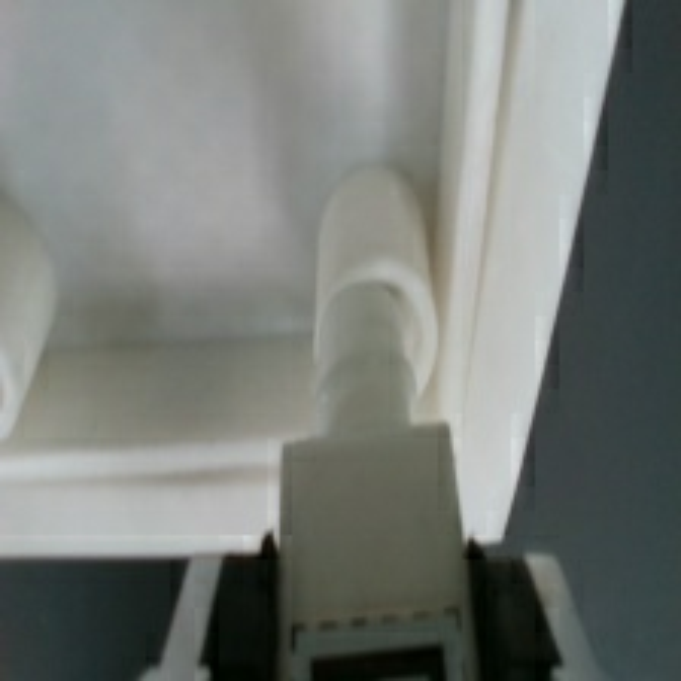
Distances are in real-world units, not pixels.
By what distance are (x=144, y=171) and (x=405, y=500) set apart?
101 millimetres

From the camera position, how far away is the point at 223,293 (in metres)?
0.15

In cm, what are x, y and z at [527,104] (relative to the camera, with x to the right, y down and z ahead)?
(4.0, -2.9, 10.6)

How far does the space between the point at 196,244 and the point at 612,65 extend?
12.4 centimetres

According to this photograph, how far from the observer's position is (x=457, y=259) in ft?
0.40

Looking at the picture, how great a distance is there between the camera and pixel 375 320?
0.09 m

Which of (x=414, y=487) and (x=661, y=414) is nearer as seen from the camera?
(x=414, y=487)

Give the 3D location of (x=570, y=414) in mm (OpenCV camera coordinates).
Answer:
(86, 17, 184)

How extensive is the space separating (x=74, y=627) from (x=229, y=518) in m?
0.12

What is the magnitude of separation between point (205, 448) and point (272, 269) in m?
0.04

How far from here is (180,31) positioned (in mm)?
125

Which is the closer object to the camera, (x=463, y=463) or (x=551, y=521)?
(x=463, y=463)

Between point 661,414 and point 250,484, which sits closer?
point 250,484

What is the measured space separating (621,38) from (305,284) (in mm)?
99

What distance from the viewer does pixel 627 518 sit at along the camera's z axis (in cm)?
20.7

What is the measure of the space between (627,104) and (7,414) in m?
0.18

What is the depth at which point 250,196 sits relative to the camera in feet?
0.47

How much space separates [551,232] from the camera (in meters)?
0.12

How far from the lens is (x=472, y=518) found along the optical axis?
6.29 inches

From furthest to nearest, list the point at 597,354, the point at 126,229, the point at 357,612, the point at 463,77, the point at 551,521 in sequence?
the point at 551,521
the point at 597,354
the point at 126,229
the point at 463,77
the point at 357,612

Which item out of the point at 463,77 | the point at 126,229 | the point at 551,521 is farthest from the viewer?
the point at 551,521

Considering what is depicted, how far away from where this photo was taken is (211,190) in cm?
14.2

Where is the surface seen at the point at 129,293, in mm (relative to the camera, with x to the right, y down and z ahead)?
(-69, -8, 154)
